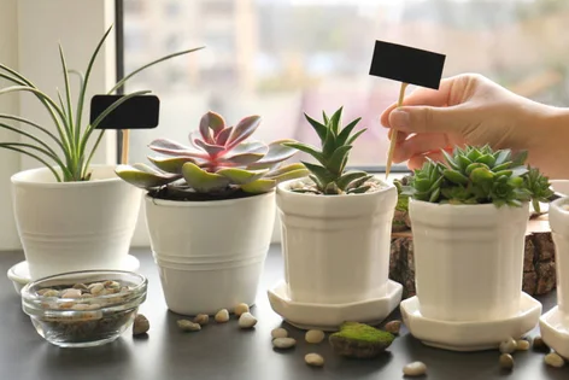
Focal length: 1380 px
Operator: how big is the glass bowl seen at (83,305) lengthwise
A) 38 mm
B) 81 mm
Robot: B)
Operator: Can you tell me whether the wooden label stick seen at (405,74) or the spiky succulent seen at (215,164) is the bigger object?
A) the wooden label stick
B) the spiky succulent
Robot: B)
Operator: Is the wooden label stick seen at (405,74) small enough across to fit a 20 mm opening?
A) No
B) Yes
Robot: A)
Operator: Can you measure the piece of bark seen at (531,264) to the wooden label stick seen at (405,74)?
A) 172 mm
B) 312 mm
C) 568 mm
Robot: A)
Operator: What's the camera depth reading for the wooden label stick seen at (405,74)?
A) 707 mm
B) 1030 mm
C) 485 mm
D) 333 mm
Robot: B)
